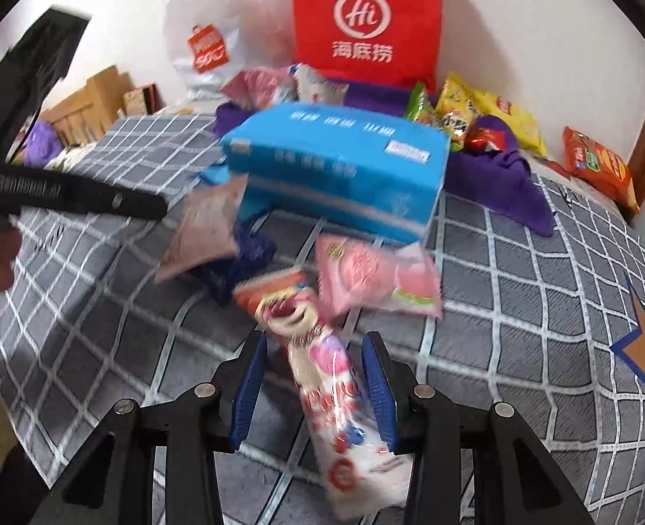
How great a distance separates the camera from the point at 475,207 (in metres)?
0.212

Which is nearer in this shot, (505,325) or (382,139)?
(505,325)

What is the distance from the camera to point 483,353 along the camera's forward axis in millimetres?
130

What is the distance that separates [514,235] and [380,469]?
202 millimetres

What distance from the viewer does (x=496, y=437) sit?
52 millimetres

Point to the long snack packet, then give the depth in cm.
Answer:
(336, 393), 9.8 cm

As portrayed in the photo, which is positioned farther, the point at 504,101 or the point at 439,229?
the point at 504,101

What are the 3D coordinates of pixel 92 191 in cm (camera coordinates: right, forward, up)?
(-10.4, 9.1, 3.3)

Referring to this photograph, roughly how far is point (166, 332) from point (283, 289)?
0.238 ft

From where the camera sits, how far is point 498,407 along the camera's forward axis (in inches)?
2.49

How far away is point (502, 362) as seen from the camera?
0.125 m

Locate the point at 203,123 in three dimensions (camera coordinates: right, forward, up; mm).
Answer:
(-163, 326, 194)

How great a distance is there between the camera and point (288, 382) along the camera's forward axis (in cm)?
11.7

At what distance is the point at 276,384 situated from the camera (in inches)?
4.59

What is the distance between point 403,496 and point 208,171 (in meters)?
0.287

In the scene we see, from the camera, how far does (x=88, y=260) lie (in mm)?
169

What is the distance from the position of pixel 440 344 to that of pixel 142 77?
104.4 cm

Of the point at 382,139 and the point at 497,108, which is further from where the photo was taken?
the point at 497,108
